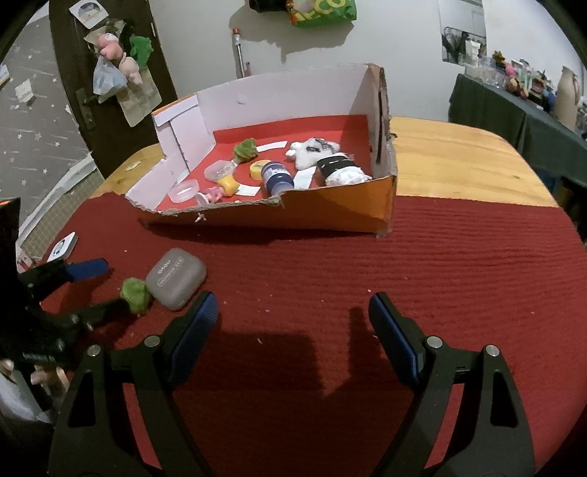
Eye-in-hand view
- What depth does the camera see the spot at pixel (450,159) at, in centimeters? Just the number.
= 21
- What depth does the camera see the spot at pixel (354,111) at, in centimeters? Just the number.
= 24
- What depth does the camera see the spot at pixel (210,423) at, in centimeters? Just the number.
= 9
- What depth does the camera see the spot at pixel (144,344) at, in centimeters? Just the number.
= 6
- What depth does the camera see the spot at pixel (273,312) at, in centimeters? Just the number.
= 13
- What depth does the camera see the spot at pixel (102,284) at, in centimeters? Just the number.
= 17
